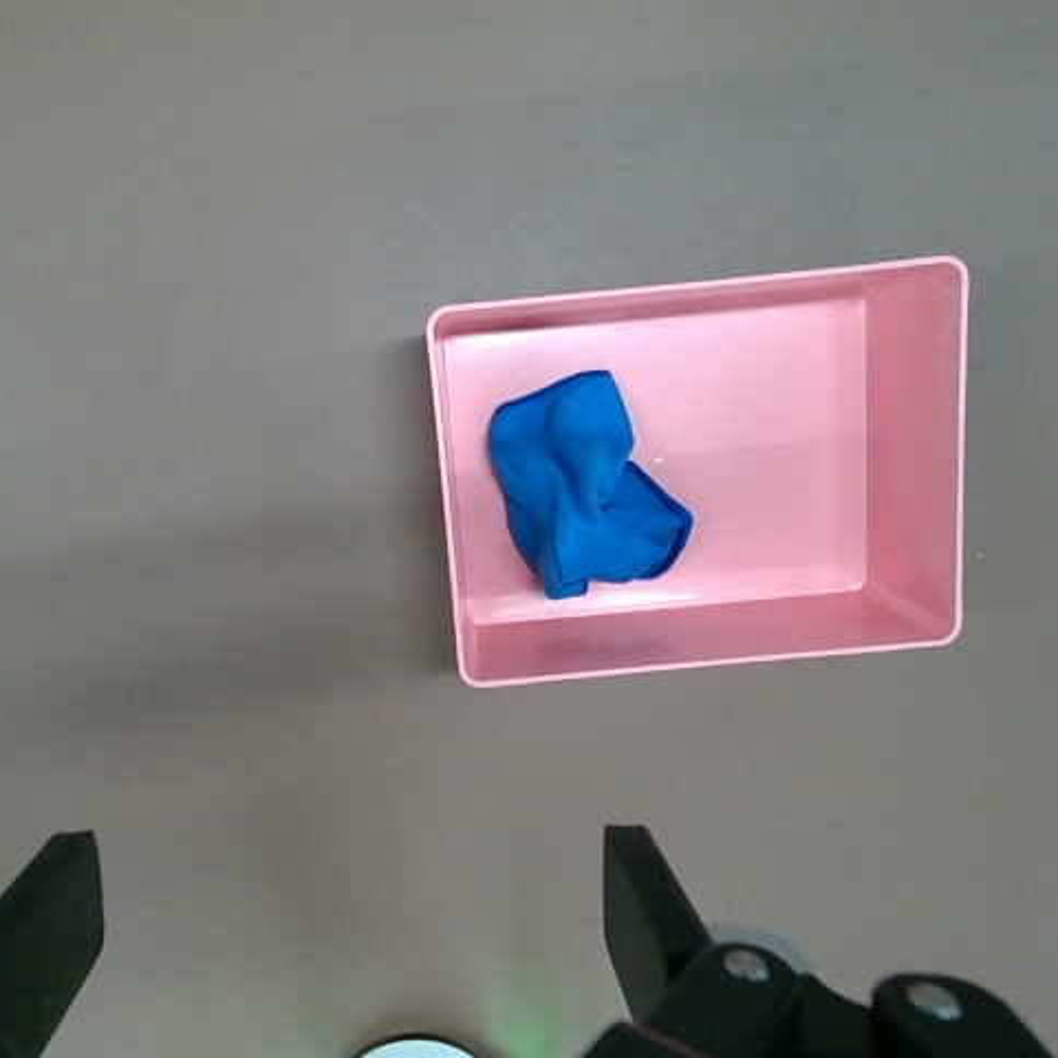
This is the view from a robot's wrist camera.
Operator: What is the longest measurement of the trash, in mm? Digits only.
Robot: 145
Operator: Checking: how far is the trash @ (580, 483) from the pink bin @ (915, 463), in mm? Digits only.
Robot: 223
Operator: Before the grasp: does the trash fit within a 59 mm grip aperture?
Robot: No
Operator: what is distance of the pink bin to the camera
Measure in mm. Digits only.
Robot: 557
